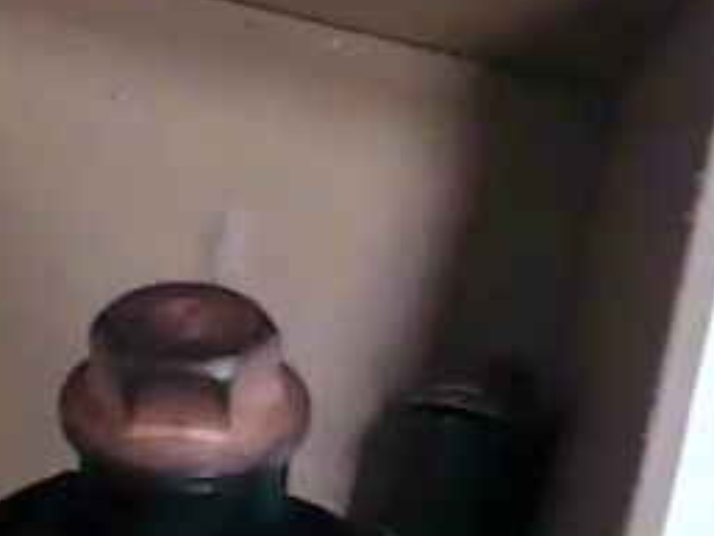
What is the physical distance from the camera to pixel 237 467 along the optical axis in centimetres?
11.3

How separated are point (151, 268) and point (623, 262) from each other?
0.242 ft

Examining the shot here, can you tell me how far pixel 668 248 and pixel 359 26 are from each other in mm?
76

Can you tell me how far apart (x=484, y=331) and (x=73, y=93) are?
0.263 ft

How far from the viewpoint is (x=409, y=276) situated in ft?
0.667

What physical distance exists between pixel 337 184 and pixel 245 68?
1.04 inches

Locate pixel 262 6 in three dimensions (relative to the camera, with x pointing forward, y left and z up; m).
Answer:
(0.216, 0.016, 0.045)

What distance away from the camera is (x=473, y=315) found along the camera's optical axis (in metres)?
0.201

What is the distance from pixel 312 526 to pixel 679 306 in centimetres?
5.1

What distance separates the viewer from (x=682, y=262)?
153mm

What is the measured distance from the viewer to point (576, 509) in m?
0.158

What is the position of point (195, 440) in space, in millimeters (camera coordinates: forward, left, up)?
(111, 14, -15)

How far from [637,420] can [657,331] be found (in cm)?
1.2

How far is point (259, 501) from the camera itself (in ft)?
0.385

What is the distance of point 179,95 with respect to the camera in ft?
0.698

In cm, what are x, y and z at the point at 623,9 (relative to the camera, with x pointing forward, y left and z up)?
(19.4, -3.9, 3.8)

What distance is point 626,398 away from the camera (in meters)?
0.156

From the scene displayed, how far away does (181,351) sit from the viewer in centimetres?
11.0
